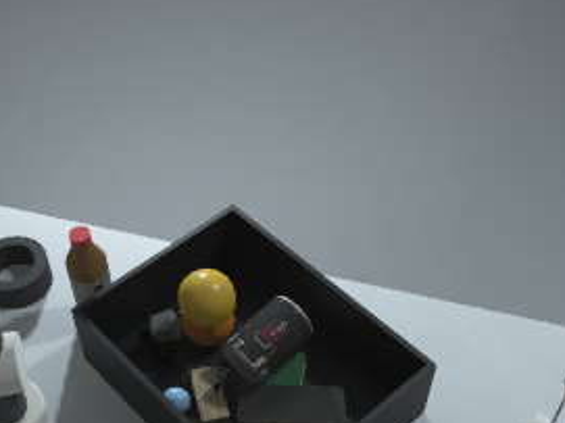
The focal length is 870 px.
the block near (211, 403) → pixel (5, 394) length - 0.28 m
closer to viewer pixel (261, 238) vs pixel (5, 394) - pixel (5, 394)
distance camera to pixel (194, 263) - 1.33 m
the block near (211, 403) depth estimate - 1.19 m
